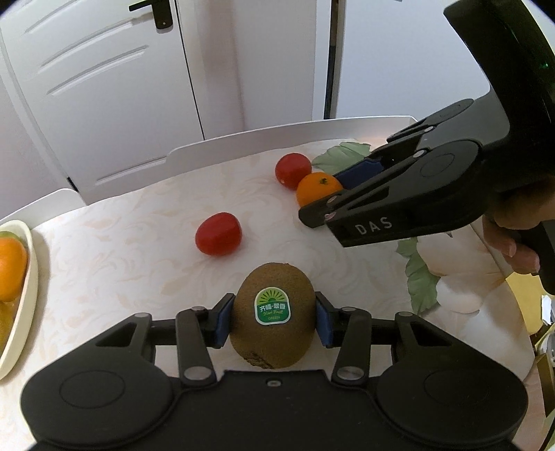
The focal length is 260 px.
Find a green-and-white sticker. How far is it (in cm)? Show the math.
Position in the image: (273, 317)
Opposite edges: (254, 307), (289, 304)
Apparent size = √((289 − 254)² + (307 − 304)²) = 35 px
True size ≈ 1.8 cm
Distance = focal length × true size ÷ apparent size = 260 × 1.8 ÷ 35 = 13.4 cm
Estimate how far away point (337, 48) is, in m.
0.24
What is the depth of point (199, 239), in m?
0.18
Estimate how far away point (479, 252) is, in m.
0.18
